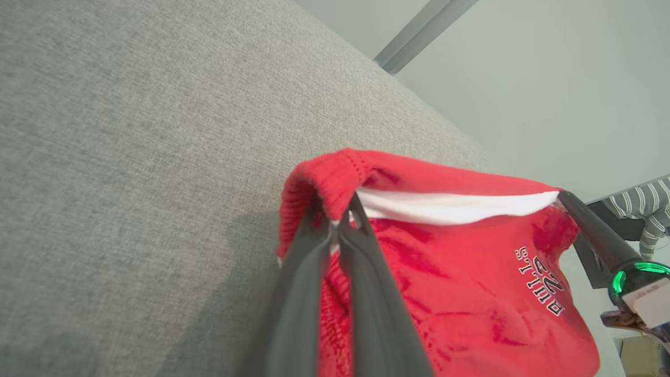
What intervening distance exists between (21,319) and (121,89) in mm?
90

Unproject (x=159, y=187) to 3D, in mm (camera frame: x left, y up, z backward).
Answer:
(69, 0, -106)

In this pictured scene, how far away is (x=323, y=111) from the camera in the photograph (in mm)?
190

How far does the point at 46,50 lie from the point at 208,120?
66mm

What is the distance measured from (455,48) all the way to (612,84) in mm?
403

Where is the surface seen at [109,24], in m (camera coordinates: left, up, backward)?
(0.106, 0.078, -0.120)

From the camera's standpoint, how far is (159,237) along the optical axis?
9.9 cm

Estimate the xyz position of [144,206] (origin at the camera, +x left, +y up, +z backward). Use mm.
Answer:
(71, -7, -100)

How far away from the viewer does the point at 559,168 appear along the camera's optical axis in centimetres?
90.3

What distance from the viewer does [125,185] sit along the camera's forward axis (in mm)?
99

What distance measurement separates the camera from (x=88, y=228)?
0.287 feet

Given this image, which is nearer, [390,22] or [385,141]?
[385,141]

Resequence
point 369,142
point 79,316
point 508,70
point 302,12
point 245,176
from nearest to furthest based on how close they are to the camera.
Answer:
1. point 79,316
2. point 245,176
3. point 369,142
4. point 302,12
5. point 508,70

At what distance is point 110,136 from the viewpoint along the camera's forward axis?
0.334 feet

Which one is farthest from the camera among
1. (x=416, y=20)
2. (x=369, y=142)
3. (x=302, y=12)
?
(x=416, y=20)

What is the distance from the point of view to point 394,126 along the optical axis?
24.6 cm

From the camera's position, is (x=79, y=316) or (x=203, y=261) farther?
(x=203, y=261)

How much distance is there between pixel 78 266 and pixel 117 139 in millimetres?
49

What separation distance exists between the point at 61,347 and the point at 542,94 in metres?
0.886

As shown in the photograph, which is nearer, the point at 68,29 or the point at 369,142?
the point at 68,29

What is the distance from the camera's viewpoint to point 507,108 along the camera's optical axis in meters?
0.718

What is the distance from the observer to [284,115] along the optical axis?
16.4cm

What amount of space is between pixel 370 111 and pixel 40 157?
0.202m
